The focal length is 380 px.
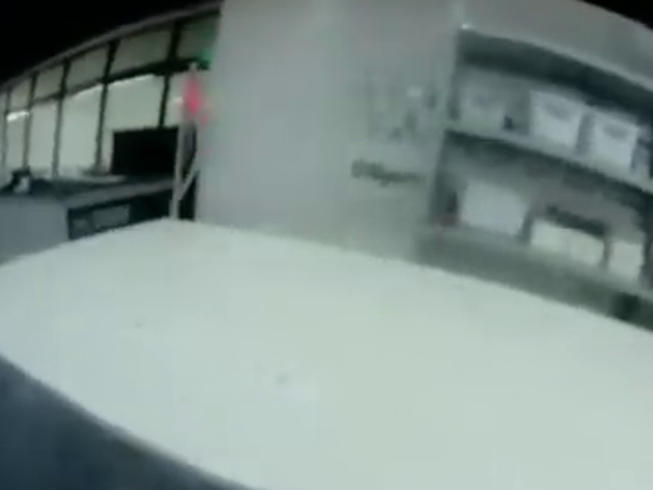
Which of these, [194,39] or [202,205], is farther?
[194,39]

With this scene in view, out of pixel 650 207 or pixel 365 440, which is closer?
pixel 365 440

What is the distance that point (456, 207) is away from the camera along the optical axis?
208.4 cm

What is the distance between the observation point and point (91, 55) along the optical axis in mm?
3679

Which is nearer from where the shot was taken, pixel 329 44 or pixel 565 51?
pixel 565 51

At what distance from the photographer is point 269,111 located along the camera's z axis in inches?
103.29

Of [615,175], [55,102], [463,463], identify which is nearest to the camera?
[463,463]

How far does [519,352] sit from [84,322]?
0.589 meters

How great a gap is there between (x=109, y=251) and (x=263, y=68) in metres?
2.248

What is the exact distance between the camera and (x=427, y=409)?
33.1 cm

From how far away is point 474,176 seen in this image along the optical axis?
2297mm

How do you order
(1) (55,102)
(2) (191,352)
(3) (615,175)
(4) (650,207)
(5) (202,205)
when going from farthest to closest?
(1) (55,102) → (5) (202,205) → (4) (650,207) → (3) (615,175) → (2) (191,352)

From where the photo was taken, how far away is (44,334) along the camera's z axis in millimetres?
370

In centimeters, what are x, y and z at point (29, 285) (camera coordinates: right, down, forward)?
(-50.2, 3.5, 51.0)

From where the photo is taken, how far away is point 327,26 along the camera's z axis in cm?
240.8

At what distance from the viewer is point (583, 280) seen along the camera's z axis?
209.8cm

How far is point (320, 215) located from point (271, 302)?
2.141 m

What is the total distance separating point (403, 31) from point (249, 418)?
2628 millimetres

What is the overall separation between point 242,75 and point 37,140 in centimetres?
366.8

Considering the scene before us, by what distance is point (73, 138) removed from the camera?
3.936 metres

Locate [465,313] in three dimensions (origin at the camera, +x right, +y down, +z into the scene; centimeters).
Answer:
(23.2, 10.8, 60.8)

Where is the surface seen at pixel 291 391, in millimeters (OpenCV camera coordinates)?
(-34, 134, 336)

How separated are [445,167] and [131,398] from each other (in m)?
2.336
